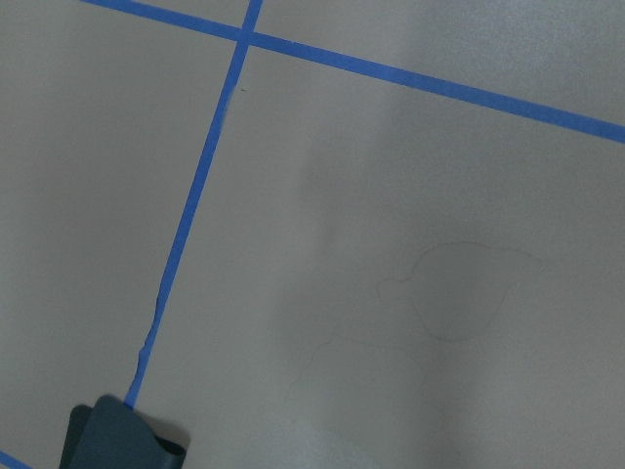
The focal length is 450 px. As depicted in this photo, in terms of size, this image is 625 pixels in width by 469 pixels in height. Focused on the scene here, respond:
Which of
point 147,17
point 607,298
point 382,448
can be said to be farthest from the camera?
point 147,17

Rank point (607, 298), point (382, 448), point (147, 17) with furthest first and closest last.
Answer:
point (147, 17) → point (382, 448) → point (607, 298)

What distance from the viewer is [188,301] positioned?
351mm

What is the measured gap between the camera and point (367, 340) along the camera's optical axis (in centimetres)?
32.0

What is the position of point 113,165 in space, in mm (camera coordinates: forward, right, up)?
(365, -161, 55)

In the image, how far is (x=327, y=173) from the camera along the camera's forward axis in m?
0.326

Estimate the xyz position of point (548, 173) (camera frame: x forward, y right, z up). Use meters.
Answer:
(0.293, 0.153, 0.039)

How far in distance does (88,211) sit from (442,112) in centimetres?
28.8

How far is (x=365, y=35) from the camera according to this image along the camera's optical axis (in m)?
0.319

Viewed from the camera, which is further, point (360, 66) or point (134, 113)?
point (134, 113)

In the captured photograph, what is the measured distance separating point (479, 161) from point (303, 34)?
15.6 cm

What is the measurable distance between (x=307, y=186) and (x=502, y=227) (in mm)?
137

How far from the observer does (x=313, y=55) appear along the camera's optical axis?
0.328 meters

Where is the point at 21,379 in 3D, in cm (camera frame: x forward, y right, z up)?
(38.7, -25.1, -12.7)

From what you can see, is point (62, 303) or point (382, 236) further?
point (62, 303)

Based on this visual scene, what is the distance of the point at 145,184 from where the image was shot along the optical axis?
0.359m

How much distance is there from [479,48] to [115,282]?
0.324 metres

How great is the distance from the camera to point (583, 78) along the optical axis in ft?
0.944

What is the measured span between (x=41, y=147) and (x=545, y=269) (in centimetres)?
40.3

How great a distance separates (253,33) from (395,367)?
266 mm

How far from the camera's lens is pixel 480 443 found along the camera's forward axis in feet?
0.997

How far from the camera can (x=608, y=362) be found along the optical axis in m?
0.286
